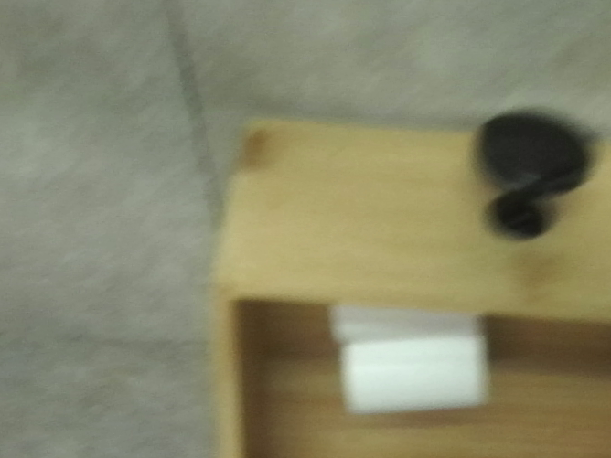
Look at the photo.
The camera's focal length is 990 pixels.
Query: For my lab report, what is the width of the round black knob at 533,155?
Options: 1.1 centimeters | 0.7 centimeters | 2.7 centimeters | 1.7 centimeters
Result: 2.7 centimeters
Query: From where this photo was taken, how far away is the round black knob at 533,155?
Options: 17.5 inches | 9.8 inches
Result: 9.8 inches
